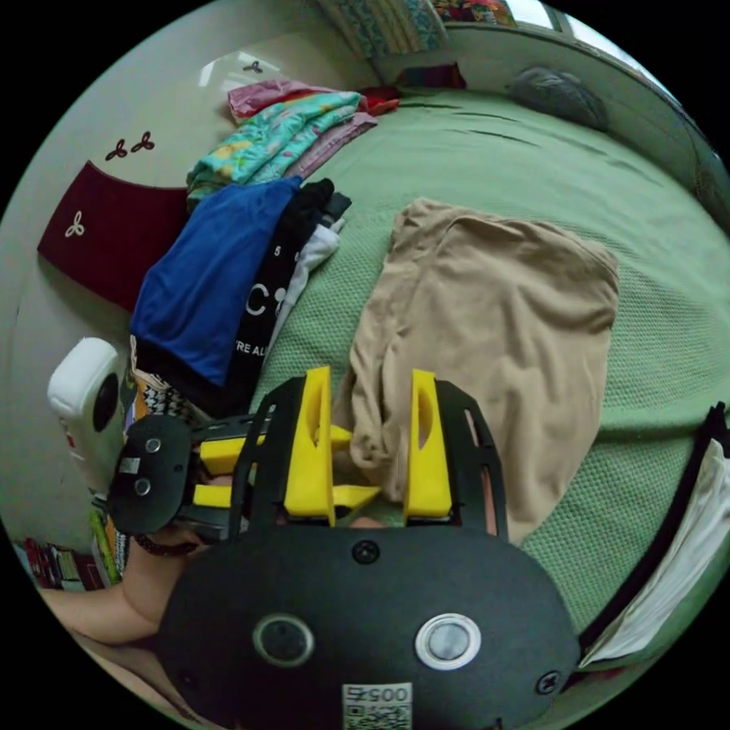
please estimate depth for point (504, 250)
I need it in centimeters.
22.2 centimeters.
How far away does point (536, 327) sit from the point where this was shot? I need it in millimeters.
203 millimeters.
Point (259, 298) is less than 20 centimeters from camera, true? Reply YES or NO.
NO.
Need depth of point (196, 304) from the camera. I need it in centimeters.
28.2 centimeters.
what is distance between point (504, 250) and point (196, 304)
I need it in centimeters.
42.0 centimeters.
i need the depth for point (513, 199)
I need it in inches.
10.3 inches.
